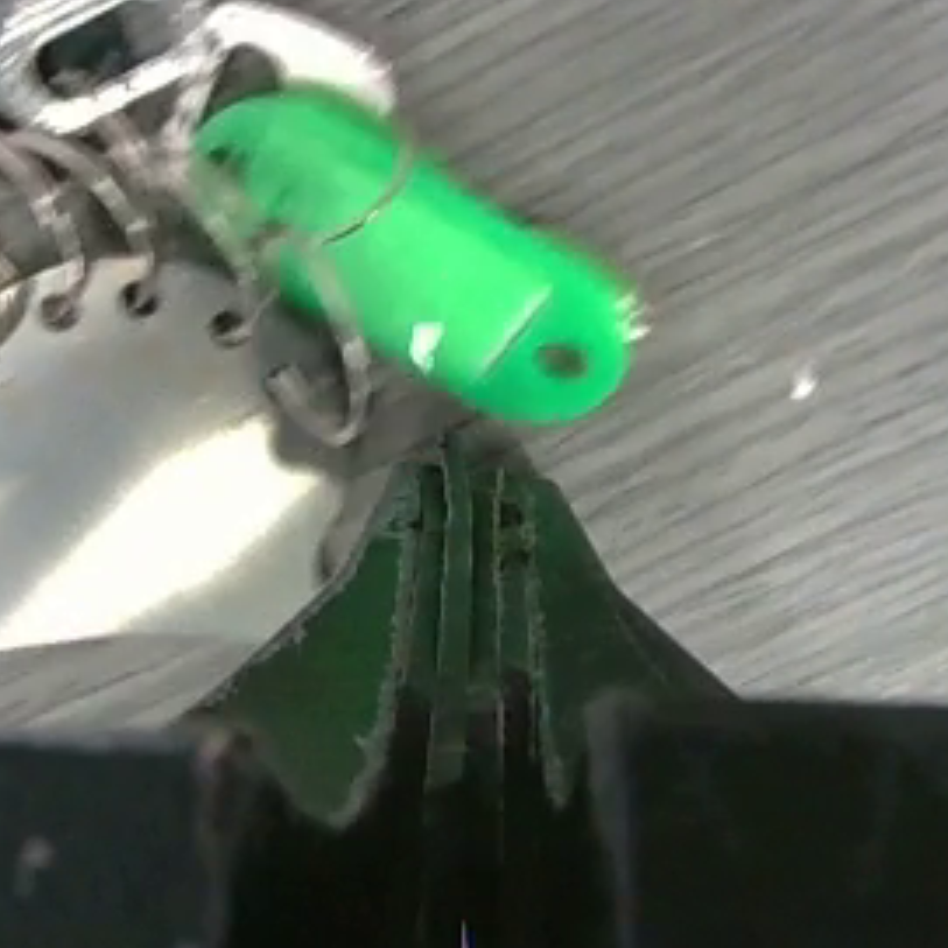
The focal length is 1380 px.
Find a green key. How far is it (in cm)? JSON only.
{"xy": [484, 302], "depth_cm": 13.7}
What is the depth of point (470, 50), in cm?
13.7
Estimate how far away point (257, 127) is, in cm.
13.2
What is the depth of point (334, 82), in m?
0.13
